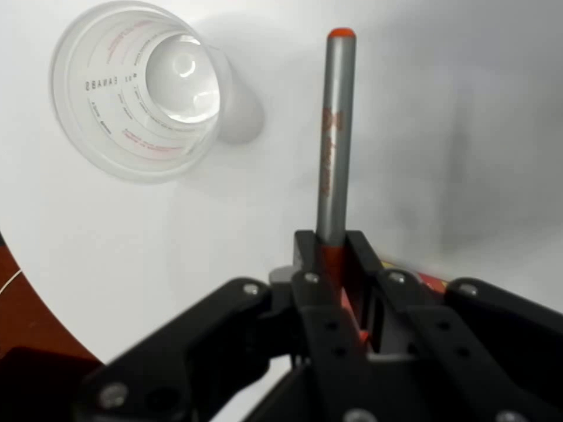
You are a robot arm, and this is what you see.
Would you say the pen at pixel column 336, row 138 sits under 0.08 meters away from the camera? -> No.
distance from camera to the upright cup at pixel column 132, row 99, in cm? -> 29.3 centimeters.
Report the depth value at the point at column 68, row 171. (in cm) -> 35.1 centimeters.
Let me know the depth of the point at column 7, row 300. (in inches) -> 54.0 inches.
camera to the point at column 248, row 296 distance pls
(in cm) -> 11.6 centimeters.
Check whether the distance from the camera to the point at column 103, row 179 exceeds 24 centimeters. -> Yes.
